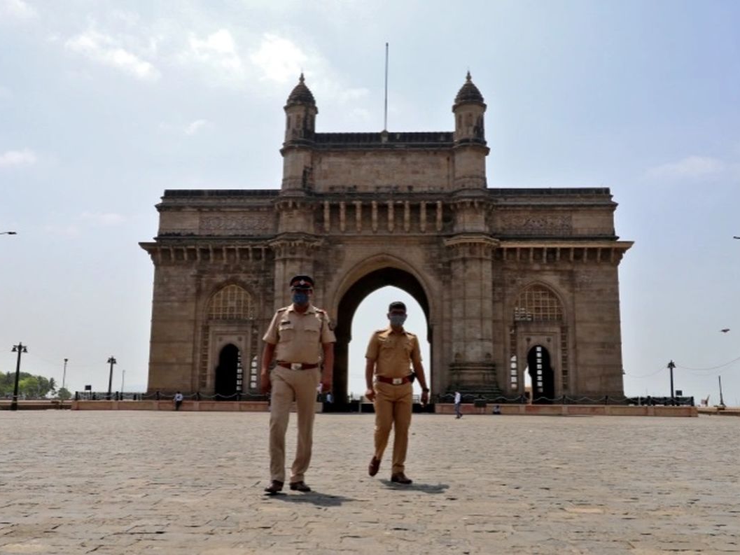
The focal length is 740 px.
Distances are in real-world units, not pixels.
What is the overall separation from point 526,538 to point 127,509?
3.06 metres

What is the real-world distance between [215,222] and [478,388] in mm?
16373

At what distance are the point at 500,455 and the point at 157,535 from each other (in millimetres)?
7165

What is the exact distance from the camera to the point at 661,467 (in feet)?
30.9

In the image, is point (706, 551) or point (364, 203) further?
point (364, 203)

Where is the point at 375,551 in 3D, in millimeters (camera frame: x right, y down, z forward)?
(34, 1649, 4441)

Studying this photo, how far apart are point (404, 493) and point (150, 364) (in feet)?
110

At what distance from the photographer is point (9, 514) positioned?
18.0 feet

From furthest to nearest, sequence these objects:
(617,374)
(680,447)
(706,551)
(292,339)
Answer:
(617,374) > (680,447) > (292,339) > (706,551)

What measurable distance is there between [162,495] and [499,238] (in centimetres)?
3215

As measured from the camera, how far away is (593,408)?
3295 cm

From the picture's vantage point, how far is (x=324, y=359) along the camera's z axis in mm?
7999

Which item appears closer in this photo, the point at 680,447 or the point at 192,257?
the point at 680,447

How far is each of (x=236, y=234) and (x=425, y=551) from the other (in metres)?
35.6

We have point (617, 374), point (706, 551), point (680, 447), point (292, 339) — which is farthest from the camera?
point (617, 374)

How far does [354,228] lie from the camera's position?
124 feet

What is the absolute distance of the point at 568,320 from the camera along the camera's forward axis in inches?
1458

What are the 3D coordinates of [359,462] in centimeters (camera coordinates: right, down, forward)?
(-14, 253, 1010)

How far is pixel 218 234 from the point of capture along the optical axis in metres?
39.3

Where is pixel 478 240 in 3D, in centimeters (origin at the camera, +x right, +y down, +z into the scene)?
(528, -181, 3578)

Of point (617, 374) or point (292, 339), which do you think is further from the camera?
point (617, 374)

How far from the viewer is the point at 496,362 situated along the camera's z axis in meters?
36.5

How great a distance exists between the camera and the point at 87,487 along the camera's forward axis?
693 cm
